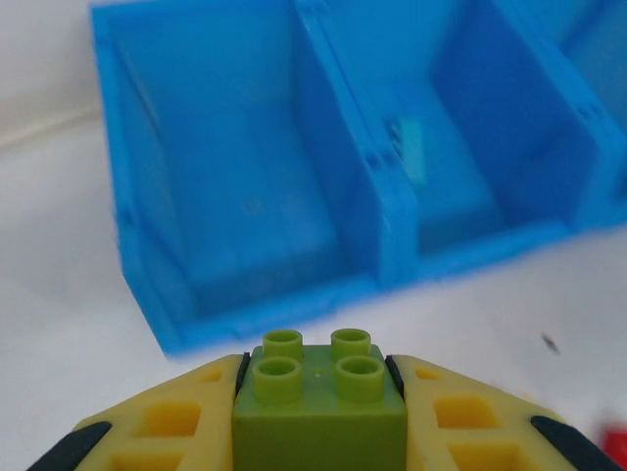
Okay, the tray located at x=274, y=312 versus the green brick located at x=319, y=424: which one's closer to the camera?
green brick
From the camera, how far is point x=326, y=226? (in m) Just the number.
0.323
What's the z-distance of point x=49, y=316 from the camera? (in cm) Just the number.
28.3
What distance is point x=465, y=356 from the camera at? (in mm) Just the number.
293
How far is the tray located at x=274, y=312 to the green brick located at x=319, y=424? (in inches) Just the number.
7.0
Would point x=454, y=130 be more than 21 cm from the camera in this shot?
yes
